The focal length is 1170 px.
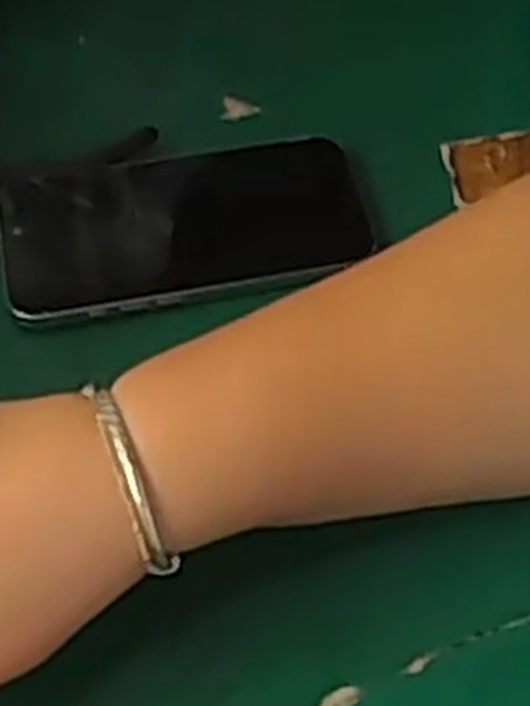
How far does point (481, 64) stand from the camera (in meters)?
0.677

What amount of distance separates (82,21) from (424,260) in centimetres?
28.4

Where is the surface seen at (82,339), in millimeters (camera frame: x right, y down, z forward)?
(-70, -6, 463)

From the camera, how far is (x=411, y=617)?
1.322ft

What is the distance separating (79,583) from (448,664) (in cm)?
13.1

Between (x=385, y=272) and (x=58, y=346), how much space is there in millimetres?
148

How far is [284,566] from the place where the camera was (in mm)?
407

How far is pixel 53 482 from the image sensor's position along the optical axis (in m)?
0.337

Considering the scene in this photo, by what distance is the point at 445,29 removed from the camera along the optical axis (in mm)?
660

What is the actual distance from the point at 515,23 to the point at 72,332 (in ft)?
1.142

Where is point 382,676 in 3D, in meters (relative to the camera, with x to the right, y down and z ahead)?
(0.038, 0.103, 0.393)

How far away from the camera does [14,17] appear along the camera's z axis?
1.856ft

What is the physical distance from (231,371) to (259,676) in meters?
0.103

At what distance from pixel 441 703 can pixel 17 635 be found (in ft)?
0.456

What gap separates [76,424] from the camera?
0.351 m

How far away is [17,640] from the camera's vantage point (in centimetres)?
33.7

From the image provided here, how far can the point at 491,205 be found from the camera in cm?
40.4

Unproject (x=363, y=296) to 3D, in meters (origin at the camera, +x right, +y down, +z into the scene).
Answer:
(0.031, -0.018, 0.368)
